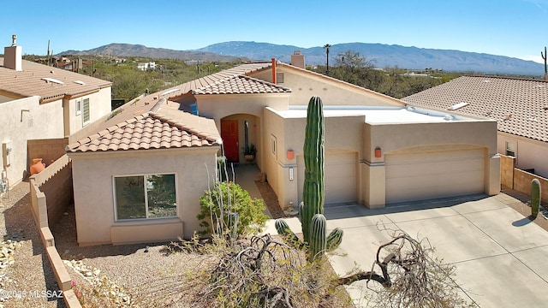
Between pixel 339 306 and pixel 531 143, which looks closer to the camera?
pixel 339 306

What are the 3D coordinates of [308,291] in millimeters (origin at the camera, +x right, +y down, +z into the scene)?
(521, 2066, 6617)

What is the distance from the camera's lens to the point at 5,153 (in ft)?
60.2

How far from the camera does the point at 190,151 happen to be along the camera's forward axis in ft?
47.9

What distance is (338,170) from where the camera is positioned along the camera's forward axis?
19844 millimetres

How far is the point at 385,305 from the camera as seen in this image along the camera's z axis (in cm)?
655

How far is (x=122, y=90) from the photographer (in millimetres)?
52344

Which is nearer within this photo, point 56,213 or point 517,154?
point 56,213

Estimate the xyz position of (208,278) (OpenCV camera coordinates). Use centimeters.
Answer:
(-98, 186, 657)

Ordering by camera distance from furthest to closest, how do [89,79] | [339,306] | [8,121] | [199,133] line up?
[89,79] > [8,121] > [199,133] > [339,306]

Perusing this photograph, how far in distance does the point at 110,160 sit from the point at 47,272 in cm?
443

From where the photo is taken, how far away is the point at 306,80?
2625 centimetres

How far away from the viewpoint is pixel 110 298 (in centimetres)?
1002

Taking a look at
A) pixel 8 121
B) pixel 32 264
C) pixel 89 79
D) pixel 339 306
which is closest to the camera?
pixel 339 306

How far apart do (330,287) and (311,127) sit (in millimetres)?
6161

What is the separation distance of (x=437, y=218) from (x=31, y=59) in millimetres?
71422

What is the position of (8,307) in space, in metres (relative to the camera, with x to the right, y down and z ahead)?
(-5.46, 3.17, 9.07)

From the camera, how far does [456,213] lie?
18438mm

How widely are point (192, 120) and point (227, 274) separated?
44.7 feet

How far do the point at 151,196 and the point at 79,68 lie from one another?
44.8 m

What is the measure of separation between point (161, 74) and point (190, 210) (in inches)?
2532

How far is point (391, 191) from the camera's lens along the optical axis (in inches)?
779

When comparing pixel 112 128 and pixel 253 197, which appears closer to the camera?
pixel 112 128
